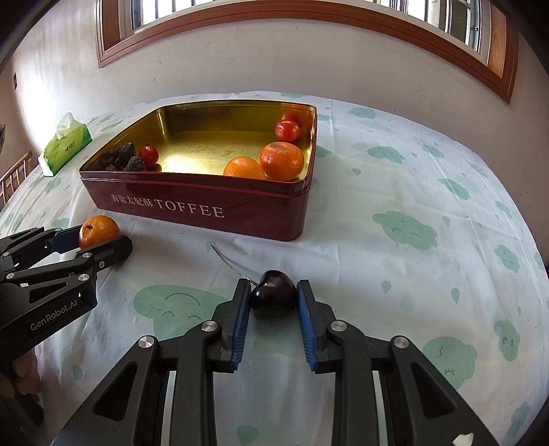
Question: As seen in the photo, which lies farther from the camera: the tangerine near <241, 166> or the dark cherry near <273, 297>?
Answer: tangerine

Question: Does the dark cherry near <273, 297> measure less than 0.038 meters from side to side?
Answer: yes

